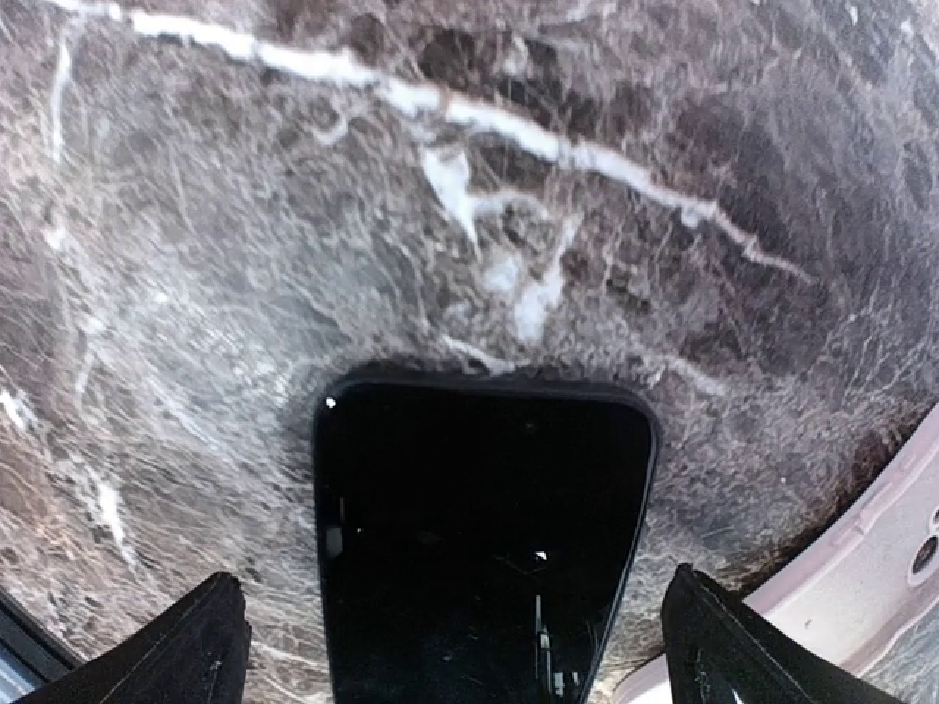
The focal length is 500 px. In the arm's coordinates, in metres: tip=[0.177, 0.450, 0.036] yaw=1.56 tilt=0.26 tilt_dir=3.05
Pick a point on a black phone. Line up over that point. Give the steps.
Black phone: pixel (480, 505)
Where the gripper would land: (456, 563)
Error right in the picture: about 0.005 m
Error up in the picture: about 0.016 m
Picture right, in the arm's axes = (cos(yaw), sin(yaw)) = (cos(1.56), sin(1.56)) = (0.011, 1.000)
Picture up, in the arm's axes = (-sin(yaw), cos(yaw)) = (-1.000, 0.011)
Move = error right * picture right + error up * picture up = 0.005 * (0.011, 1.000) + 0.016 * (-1.000, 0.011) = (-0.016, 0.005) m
Goal = tip + move = (0.177, 0.450) + (-0.016, 0.005) = (0.161, 0.455) m
Distance to move = sqrt((-0.016)^2 + 0.005^2) = 0.017 m
Lined up before moving (within 0.02 m)? 0.017 < 0.02, so yes
